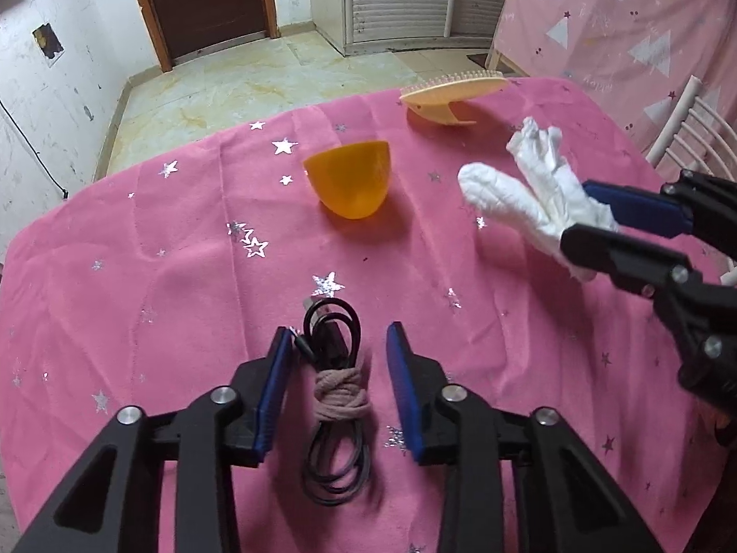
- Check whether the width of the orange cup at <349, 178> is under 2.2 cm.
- No.
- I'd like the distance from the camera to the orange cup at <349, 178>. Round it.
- Close to 5 in.
